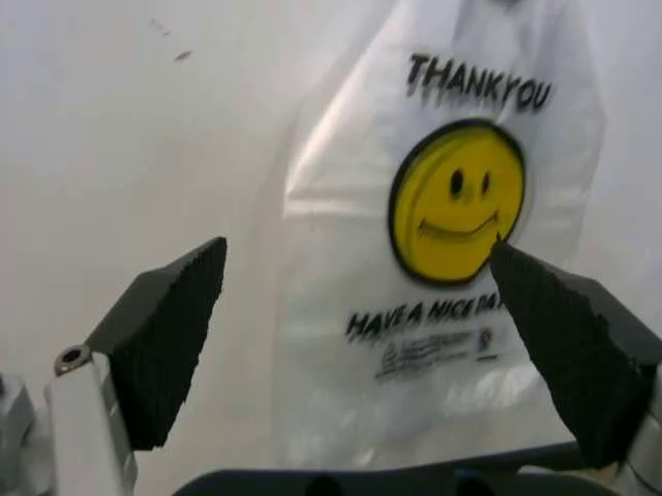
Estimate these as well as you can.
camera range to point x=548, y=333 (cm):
10.0
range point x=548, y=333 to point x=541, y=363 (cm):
0.8
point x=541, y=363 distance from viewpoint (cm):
10.3
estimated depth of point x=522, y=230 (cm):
31.7
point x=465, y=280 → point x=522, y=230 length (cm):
7.2
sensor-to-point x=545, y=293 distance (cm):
10.1
